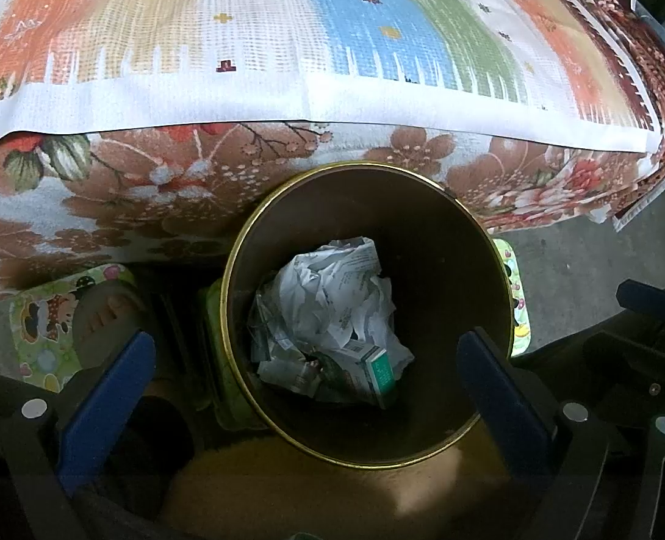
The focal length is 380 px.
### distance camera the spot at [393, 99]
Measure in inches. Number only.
10.8

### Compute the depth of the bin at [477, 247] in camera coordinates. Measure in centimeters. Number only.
32.9

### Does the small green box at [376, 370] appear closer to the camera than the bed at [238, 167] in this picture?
no

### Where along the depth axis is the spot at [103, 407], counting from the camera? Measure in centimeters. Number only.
7.3

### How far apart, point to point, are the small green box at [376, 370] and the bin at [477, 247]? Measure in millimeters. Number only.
153

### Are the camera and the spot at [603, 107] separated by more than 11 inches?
yes

